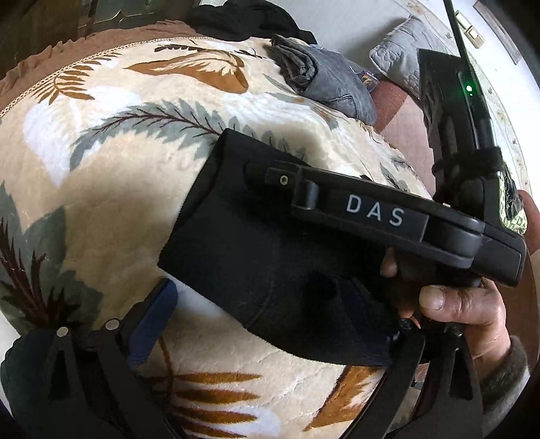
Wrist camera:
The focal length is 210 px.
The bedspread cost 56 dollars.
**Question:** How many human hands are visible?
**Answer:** One human hand is visible.

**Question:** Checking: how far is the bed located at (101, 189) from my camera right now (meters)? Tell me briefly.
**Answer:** The distance between the lens and the bed located at (101, 189) is 0.103 m.

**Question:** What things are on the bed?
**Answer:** There is a black garment in the middle, with folded grey-blue denim, another black cloth and pillows farther back.

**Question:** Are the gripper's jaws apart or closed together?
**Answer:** The gripper's jaws are apart.

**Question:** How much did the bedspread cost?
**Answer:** 56 dollars

